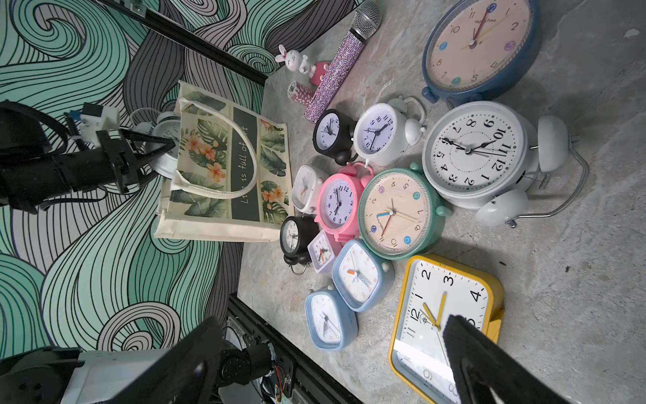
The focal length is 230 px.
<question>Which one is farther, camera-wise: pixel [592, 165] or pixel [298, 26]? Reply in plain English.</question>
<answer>Between pixel [592, 165] and pixel [298, 26], the object deeper in the scene is pixel [298, 26].</answer>
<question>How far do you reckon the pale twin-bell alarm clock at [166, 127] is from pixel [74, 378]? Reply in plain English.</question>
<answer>A string stretched from the pale twin-bell alarm clock at [166, 127] to pixel [74, 378] would measure 39.6 cm.</answer>
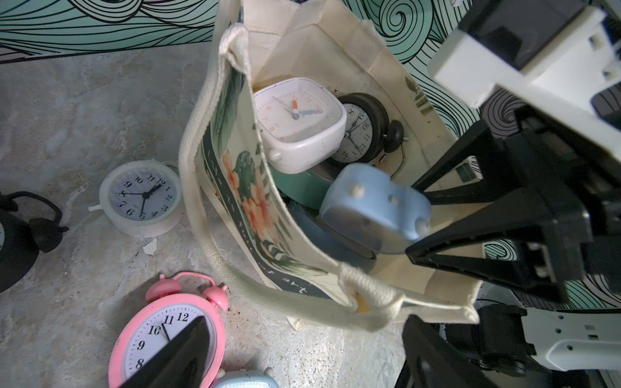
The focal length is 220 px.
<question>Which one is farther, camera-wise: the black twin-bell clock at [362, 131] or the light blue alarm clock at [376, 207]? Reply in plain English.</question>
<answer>Between the black twin-bell clock at [362, 131] and the light blue alarm clock at [376, 207], the object deeper in the scene is the black twin-bell clock.</answer>
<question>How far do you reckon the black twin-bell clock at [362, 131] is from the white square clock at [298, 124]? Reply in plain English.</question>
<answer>A string stretched from the black twin-bell clock at [362, 131] to the white square clock at [298, 124] would measure 8.8 cm.</answer>
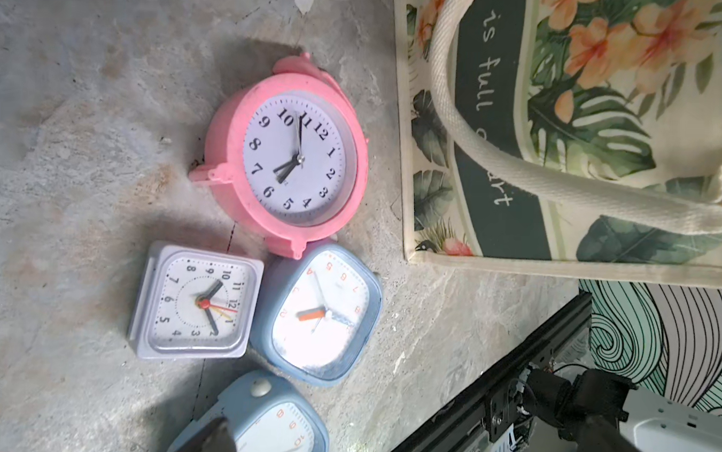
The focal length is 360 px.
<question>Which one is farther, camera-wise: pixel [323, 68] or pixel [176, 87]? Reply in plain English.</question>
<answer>Between pixel [323, 68] and pixel [176, 87], the object deeper in the scene is pixel [323, 68].</answer>
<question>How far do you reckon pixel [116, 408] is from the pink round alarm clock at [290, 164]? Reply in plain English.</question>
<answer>A string stretched from pixel [116, 408] to the pink round alarm clock at [290, 164] would measure 17.5 cm.</answer>
